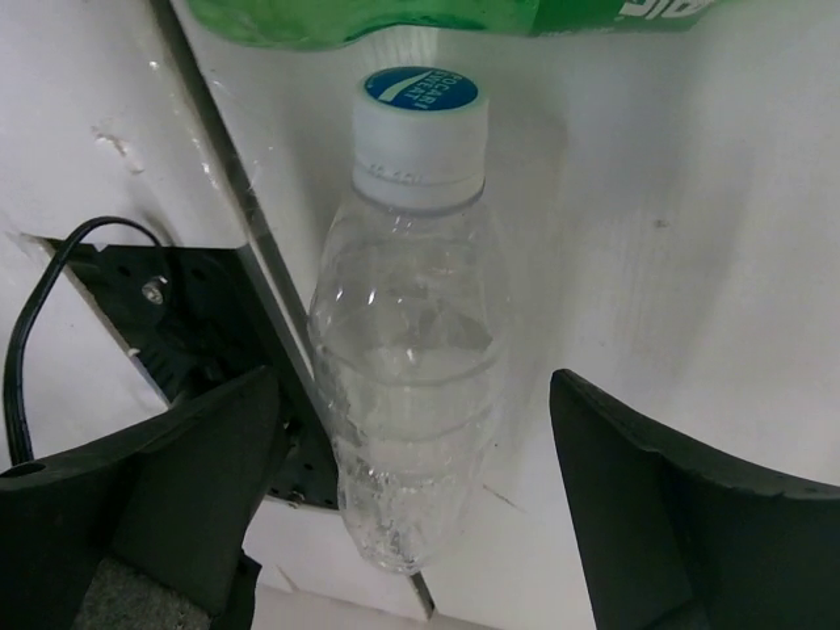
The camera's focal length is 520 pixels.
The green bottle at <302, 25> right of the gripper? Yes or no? No
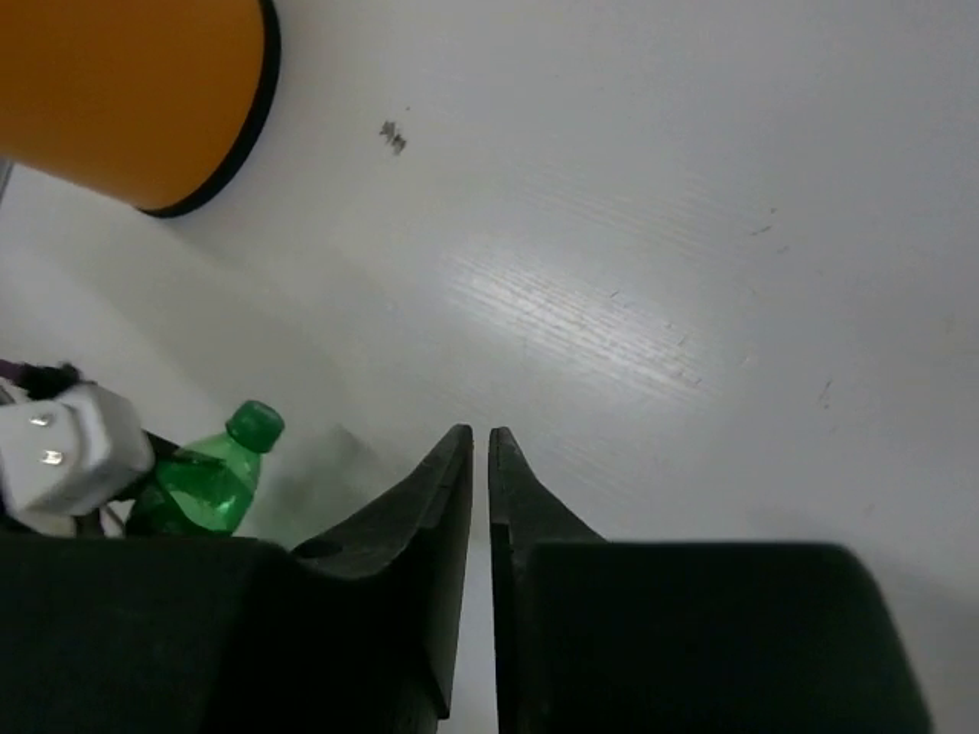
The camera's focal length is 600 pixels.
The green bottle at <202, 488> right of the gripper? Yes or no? No
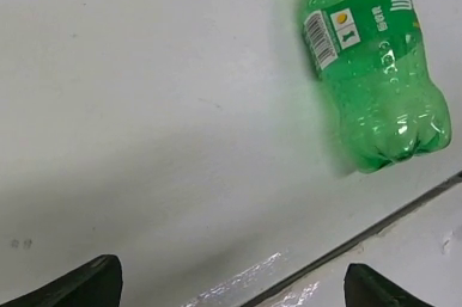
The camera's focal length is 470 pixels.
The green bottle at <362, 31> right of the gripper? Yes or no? Yes
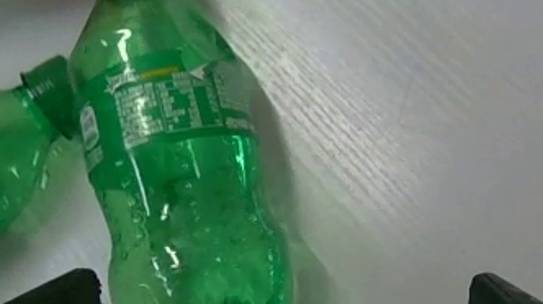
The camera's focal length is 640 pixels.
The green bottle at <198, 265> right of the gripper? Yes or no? No
